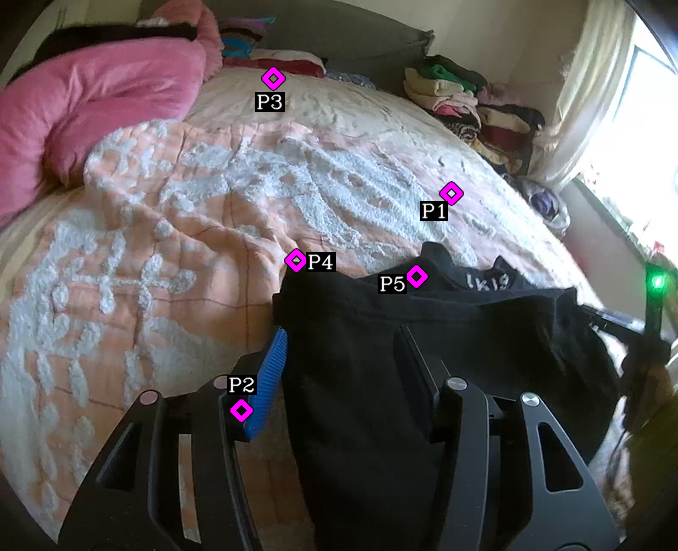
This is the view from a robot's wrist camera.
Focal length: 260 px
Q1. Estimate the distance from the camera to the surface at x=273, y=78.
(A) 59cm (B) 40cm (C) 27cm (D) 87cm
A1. (D) 87cm

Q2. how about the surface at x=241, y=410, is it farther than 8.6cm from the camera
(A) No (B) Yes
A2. (A) No

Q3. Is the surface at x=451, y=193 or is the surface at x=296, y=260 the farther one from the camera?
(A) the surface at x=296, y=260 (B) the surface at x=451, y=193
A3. (B) the surface at x=451, y=193

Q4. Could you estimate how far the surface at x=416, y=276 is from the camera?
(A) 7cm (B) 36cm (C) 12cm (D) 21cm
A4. (D) 21cm

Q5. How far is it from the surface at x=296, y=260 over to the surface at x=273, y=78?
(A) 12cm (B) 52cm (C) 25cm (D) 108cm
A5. (D) 108cm

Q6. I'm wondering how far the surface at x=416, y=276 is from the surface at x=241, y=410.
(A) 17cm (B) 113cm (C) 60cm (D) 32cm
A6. (A) 17cm

